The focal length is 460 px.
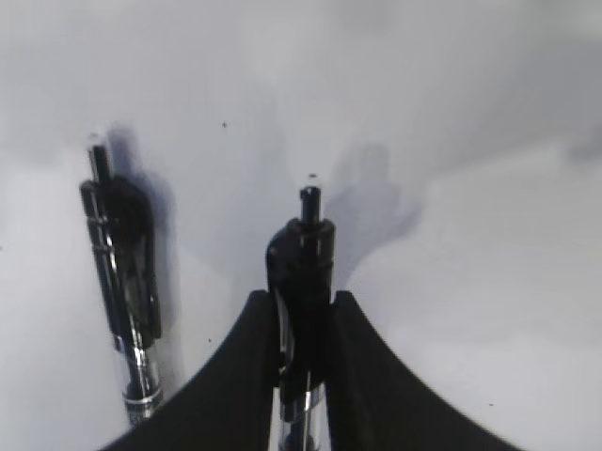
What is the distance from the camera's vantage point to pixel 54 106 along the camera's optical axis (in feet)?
0.379

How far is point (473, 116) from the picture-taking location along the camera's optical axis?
0.116 meters

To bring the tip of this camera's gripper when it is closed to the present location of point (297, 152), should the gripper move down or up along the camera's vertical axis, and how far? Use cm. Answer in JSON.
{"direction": "up", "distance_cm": 4.0}

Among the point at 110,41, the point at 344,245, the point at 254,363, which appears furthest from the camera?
the point at 344,245

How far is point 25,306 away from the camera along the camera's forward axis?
0.461 feet

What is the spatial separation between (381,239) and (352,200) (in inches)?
0.58

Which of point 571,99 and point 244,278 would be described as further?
point 244,278

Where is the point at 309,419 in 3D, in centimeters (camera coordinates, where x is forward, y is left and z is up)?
(12.5, -0.2, -5.7)

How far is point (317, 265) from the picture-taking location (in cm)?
10.7

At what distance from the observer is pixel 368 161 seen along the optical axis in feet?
0.396

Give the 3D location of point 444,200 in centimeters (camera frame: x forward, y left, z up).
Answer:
(12.5, -3.8, 0.2)

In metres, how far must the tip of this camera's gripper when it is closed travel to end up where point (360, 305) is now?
0.027

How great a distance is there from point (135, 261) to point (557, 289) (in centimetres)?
12.1

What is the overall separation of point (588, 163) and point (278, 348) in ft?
0.304

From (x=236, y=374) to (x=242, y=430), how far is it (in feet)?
0.054

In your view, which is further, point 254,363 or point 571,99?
point 571,99

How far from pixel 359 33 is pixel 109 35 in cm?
5.8

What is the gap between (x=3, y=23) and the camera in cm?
10.7

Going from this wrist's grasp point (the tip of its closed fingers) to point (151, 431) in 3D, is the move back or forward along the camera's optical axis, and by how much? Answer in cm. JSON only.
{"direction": "back", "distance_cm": 5.9}

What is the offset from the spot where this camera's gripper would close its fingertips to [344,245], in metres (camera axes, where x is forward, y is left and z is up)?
(0.010, -0.013, 0.015)

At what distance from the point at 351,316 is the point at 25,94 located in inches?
3.74

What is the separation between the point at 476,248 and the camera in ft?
0.431

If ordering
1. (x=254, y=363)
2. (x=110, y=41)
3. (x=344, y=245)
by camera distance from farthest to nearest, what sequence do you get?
(x=344, y=245)
(x=110, y=41)
(x=254, y=363)

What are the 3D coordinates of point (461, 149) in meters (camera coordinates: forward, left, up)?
(0.119, -0.041, 0.015)

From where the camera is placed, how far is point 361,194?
0.409 ft

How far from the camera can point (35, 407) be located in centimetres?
15.7
